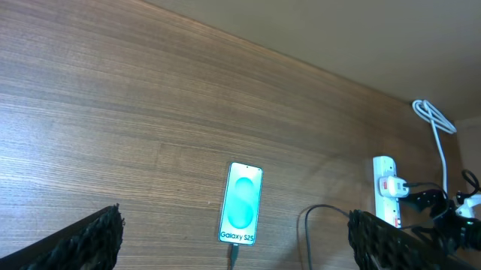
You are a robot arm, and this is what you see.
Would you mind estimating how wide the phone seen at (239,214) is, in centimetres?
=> 7.0 centimetres
